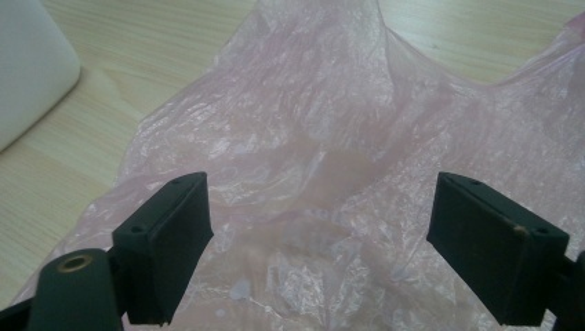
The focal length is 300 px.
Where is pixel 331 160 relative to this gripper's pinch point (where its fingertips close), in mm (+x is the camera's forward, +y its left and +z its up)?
(51, -13, 11)

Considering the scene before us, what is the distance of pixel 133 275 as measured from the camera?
0.06 meters

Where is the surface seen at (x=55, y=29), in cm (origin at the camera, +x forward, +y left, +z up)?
(18.2, 14.4, 8.4)

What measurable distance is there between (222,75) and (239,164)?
7.3 centimetres

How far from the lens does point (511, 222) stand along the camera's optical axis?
6.7 cm

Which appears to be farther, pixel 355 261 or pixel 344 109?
pixel 344 109

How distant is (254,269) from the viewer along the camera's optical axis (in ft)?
0.45

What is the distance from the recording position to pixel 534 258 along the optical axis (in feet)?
0.21

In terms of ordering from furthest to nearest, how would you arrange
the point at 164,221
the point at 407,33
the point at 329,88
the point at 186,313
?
the point at 407,33
the point at 329,88
the point at 186,313
the point at 164,221

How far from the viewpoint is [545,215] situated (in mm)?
139

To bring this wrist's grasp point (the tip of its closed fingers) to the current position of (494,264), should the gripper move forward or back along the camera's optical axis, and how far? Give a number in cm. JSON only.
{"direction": "back", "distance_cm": 4.1}

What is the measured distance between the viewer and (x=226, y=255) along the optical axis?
0.14 m

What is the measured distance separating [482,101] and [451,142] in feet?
0.13

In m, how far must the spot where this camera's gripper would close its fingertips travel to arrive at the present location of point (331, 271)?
0.05

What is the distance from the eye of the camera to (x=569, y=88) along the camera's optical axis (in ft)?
0.59

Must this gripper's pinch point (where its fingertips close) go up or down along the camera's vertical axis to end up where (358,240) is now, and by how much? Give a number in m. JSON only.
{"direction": "down", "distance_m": 0.027}

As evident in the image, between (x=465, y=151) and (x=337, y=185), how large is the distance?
0.235 ft

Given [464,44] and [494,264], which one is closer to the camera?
[494,264]

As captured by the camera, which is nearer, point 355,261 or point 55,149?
point 355,261

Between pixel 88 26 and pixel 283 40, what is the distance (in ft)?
0.53

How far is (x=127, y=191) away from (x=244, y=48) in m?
0.12

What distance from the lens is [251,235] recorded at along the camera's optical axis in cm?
14.6

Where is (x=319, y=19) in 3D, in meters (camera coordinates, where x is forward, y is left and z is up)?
(0.230, -0.022, 0.113)

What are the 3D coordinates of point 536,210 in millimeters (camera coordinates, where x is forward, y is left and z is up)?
(140, -116, -21)

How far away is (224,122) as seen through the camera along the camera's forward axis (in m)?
0.18

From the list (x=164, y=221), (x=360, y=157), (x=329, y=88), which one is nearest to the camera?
(x=164, y=221)

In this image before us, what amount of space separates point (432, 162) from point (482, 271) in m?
0.09
